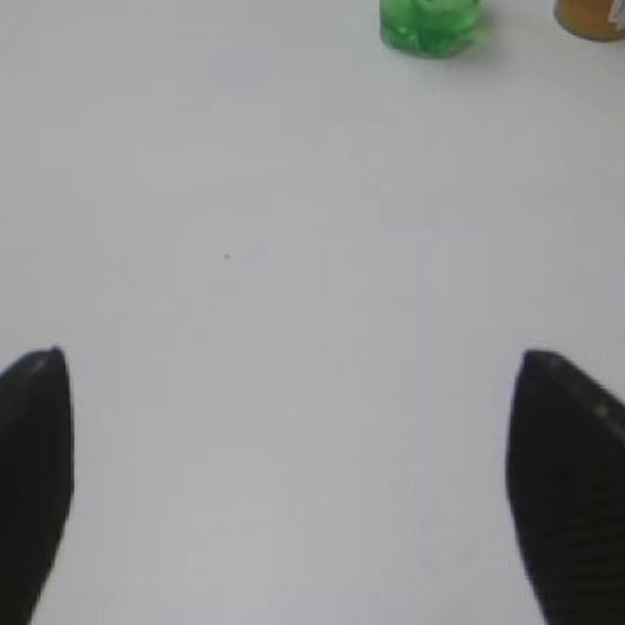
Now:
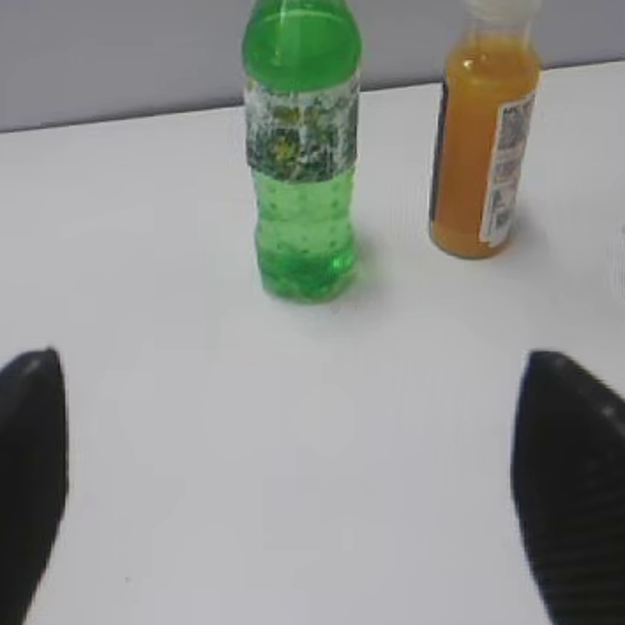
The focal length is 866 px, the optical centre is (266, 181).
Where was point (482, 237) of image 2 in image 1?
[612, 17]
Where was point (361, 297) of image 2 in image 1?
[477, 60]
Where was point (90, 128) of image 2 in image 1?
out of view
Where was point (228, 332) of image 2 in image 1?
[342, 72]
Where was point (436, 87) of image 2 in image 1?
out of view
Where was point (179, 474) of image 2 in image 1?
[284, 178]
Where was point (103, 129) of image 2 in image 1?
out of view
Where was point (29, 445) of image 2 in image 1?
on the gripper
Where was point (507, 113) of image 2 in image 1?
out of view
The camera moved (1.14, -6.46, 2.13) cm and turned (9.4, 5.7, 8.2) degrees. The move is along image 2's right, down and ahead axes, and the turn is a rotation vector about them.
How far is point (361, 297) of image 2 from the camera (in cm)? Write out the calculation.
In image 1: (477, 60)
Lens distortion: small
Without the rotation = (477, 60) rotated by (-9.4, -5.7, -8.2) degrees = (377, 182)
Shift in y = 182 - 297 = -115 px
Pixels from centre = 182 - 181 = 1 px
Depth = (focal length * move down - pixels from centre * move ahead) / shift = (866 * (-6.46) - 1 * 2.13) / (-115) = (-5594.36 - 2.13) / (-115) = -5596.49 / (-115) = 48.7 cm
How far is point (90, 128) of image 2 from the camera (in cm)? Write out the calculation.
In image 1: out of view, so can't triangulate
Depth by eye ~ 61.1 cm
